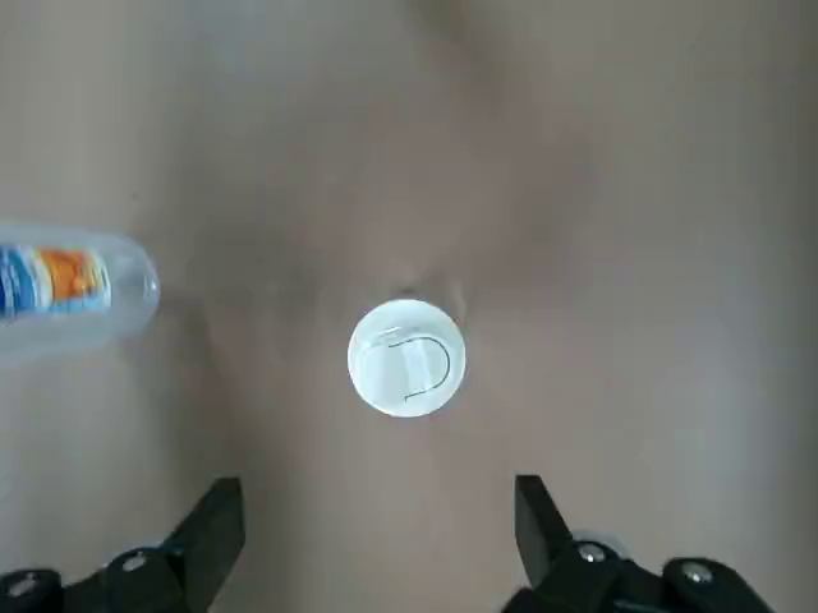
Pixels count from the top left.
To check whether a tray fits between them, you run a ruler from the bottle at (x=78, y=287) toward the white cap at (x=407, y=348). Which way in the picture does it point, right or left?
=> Right.
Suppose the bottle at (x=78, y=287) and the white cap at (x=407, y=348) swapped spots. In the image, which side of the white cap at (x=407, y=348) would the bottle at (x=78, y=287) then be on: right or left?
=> Right.
